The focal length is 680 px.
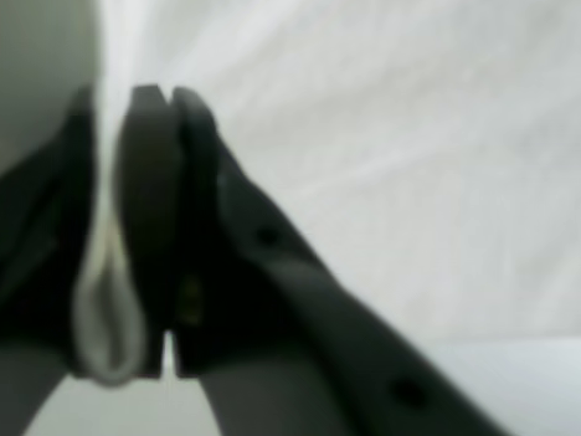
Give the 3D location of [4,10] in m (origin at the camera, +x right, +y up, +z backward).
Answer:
(-0.051, 0.037, -0.112)

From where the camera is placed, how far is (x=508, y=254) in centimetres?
18.3

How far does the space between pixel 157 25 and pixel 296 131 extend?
38 millimetres

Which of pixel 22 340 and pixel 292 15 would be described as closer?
pixel 22 340

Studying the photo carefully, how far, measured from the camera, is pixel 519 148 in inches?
7.02

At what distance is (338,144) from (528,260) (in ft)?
0.21

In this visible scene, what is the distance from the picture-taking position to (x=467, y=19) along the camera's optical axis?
6.41 inches

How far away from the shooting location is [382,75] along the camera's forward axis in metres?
0.15

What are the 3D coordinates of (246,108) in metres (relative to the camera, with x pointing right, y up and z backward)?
(-0.009, 0.022, -0.137)

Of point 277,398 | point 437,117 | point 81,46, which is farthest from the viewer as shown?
point 437,117

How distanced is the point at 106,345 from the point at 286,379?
0.03m

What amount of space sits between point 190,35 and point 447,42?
0.06m

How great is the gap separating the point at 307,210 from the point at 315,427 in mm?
84

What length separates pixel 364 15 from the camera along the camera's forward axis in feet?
0.48

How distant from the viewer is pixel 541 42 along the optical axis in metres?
0.18

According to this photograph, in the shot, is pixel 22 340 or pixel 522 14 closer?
pixel 22 340

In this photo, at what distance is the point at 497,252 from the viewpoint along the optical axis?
0.594ft

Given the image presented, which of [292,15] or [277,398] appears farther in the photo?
[292,15]

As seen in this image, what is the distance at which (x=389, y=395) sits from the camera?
0.07 metres

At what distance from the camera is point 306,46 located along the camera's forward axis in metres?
0.14

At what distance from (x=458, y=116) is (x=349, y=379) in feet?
0.36

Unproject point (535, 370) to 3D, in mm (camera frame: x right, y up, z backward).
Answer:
(61, -39, -199)

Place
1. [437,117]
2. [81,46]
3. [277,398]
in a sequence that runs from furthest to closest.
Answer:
1. [437,117]
2. [81,46]
3. [277,398]
